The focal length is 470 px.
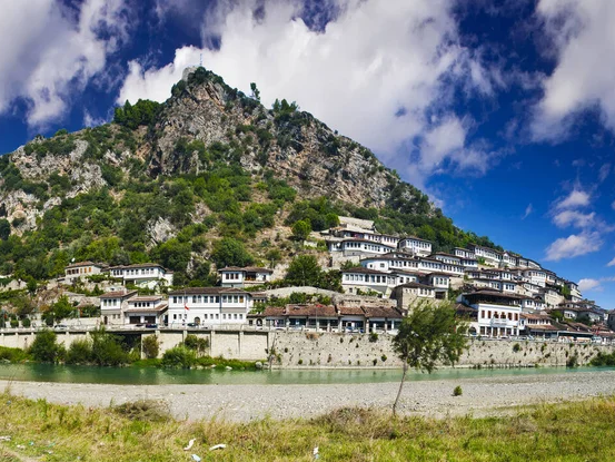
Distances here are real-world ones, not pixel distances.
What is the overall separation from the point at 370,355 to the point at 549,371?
75.1 ft

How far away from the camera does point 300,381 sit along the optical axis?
4092 centimetres

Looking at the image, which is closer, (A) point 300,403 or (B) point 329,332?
(A) point 300,403

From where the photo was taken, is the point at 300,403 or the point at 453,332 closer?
the point at 453,332

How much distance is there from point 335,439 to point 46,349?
49.4 meters

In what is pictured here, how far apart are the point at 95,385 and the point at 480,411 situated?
27022 millimetres

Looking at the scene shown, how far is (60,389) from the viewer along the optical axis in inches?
1255

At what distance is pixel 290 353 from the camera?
52286mm

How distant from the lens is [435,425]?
1774 centimetres

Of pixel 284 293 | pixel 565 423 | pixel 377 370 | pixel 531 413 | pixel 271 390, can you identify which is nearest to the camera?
pixel 565 423

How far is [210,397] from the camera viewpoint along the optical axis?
2887cm

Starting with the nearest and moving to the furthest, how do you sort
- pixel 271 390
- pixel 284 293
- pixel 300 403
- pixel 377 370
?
pixel 300 403
pixel 271 390
pixel 377 370
pixel 284 293

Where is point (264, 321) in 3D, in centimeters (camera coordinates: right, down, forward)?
(-539, 1122, 5806)

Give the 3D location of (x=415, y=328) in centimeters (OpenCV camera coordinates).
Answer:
(507, 461, 2207)

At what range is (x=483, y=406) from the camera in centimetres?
2638

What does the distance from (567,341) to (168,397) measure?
60.7m

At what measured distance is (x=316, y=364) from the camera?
52.2m

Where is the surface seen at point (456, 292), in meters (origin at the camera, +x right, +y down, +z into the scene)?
(24.36, 10.06, 76.89)

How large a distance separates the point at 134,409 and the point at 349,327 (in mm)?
41217

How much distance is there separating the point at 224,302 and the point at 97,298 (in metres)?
21.5

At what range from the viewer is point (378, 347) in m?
54.6

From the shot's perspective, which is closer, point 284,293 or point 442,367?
point 442,367

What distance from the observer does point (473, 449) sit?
14395 millimetres
